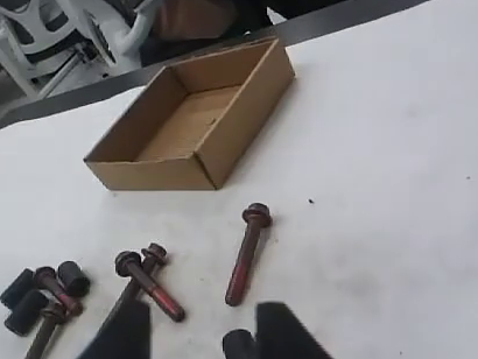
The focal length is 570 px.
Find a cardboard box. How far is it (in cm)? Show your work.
Pixel: (152, 174)
Endpoints: (137, 190), (269, 36)
Apparent span = sqrt((269 - 137)^2 + (190 - 36)^2) = 203 px
Actual span ≈ 18.5 cm
Depth = focal length * actual span / apparent span = 570 * 18.5 / 203 = 51.9 cm
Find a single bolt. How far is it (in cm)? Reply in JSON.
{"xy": [245, 252], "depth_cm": 36.7}
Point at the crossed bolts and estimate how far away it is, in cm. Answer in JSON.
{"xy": [152, 286], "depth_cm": 38.4}
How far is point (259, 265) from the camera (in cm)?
36.3
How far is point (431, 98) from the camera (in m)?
0.399
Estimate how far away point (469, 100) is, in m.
0.377
